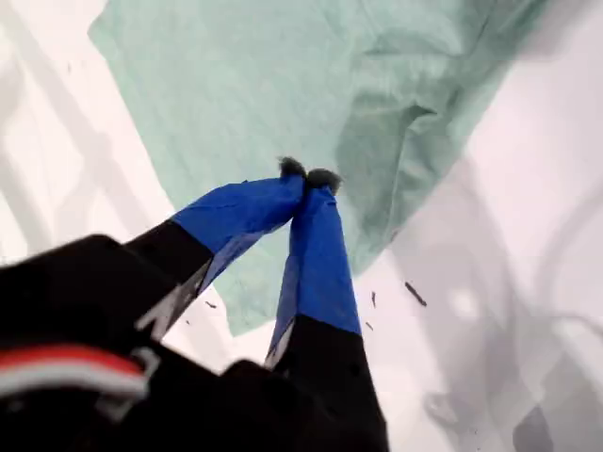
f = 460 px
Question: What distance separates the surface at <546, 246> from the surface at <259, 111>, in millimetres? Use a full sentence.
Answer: The actual distance between the surface at <546, 246> and the surface at <259, 111> is close to 210 millimetres.

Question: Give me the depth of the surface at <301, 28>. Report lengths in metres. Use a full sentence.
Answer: The surface at <301, 28> sits 0.313 metres from the camera.

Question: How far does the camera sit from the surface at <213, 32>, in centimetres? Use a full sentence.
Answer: From where the picture was taken, the surface at <213, 32> is about 35.8 centimetres away.

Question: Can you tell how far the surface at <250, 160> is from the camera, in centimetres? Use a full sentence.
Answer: The surface at <250, 160> sits 35.4 centimetres from the camera.

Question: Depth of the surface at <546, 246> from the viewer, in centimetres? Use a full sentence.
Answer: The surface at <546, 246> sits 24.8 centimetres from the camera.

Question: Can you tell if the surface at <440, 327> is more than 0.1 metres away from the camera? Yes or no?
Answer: Yes.

